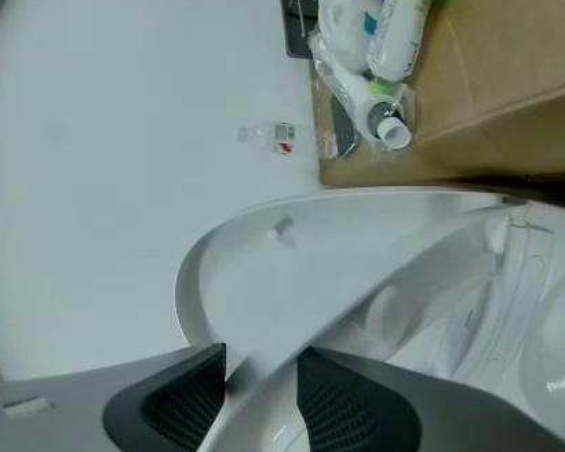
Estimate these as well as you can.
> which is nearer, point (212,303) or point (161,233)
Point (212,303).
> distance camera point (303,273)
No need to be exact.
Roughly 31 cm.
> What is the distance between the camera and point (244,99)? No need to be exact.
Roughly 51 cm.
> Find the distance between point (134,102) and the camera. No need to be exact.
Roughly 46 cm.
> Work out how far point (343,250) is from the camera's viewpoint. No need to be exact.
Roughly 30 cm.
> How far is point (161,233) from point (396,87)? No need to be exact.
Roughly 58 cm.
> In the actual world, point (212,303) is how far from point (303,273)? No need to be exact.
Roughly 16 cm.
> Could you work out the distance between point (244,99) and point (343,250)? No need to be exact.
Roughly 46 cm.
